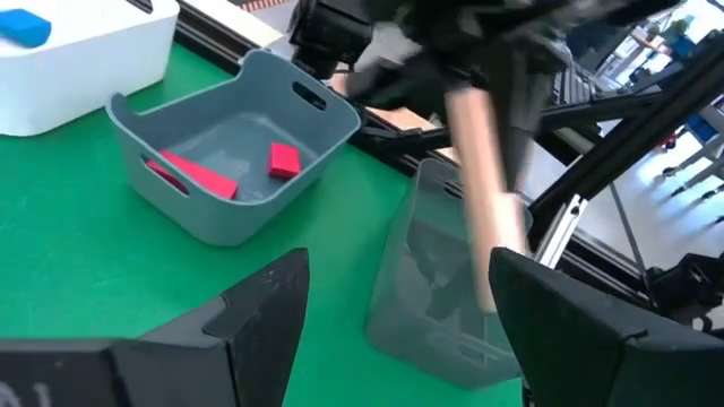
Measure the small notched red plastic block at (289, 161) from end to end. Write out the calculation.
Physical size ≈ 3.2 cm
Edge pixels: (269, 159), (300, 163)
Apparent size = √((300 − 269)² + (163 − 159)²) = 31 px
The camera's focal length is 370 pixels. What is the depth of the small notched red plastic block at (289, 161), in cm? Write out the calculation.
Depth = focal length × physical size / apparent size = 370 × 3.2 / 31 = 38.2 cm
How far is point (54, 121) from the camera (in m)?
0.304
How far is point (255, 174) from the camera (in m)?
0.373
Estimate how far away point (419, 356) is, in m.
0.288
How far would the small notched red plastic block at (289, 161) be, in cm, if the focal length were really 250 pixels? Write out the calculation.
Depth = focal length × physical size / apparent size = 250 × 3.2 / 31 = 25.8 cm
